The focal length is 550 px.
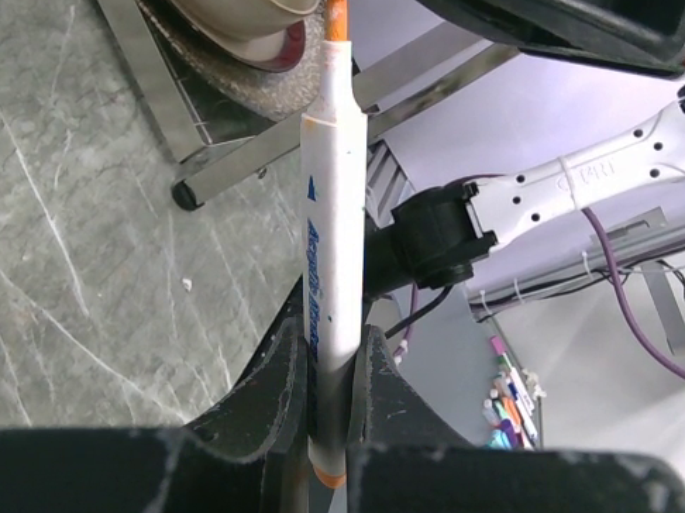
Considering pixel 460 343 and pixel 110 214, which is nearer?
pixel 110 214

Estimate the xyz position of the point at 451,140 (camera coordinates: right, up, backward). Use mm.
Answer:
(155, 164, -780)

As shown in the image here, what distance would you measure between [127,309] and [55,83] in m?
0.150

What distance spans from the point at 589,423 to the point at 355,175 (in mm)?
1158

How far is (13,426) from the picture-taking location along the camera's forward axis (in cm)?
25.9

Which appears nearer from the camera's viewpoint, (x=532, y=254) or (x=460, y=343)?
(x=460, y=343)

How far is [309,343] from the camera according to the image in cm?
12.1

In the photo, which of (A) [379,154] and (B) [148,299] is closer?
(B) [148,299]

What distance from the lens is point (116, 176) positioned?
366 mm

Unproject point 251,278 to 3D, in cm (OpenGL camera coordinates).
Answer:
(-7.2, -1.8, -44.4)

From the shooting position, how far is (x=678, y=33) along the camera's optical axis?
0.347 feet

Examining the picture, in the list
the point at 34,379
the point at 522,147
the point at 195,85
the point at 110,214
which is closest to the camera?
the point at 34,379

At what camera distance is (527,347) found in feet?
3.382

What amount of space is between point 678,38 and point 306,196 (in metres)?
0.079

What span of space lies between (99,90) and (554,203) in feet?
1.185

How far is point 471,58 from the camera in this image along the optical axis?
0.512 metres

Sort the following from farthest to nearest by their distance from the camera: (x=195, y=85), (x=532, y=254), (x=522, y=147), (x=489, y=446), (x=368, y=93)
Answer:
(x=532, y=254)
(x=522, y=147)
(x=489, y=446)
(x=195, y=85)
(x=368, y=93)

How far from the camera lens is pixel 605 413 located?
1068 millimetres

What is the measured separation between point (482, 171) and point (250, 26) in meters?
0.459

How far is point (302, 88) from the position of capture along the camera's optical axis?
20.58 inches

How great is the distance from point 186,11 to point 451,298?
542mm

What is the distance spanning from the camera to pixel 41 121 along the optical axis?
1.097 ft

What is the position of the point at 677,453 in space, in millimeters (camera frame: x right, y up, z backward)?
(684, -402, -1081)
